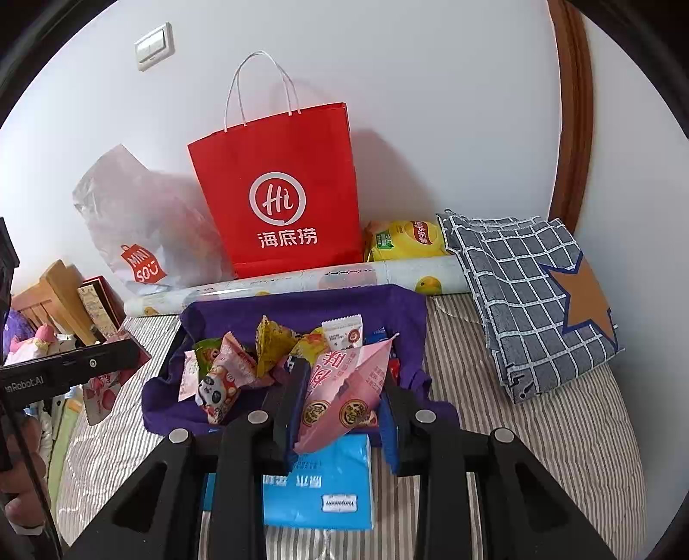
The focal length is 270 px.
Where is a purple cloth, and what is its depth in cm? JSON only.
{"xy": [393, 308], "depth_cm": 35.4}
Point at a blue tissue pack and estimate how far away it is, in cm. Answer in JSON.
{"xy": [326, 490], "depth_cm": 16.9}
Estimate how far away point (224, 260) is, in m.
0.46
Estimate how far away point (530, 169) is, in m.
0.40
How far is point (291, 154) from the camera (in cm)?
30.2
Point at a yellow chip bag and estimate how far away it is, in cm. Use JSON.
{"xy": [276, 339], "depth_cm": 30.5}
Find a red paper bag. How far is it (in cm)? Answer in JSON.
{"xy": [278, 182], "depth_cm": 33.3}
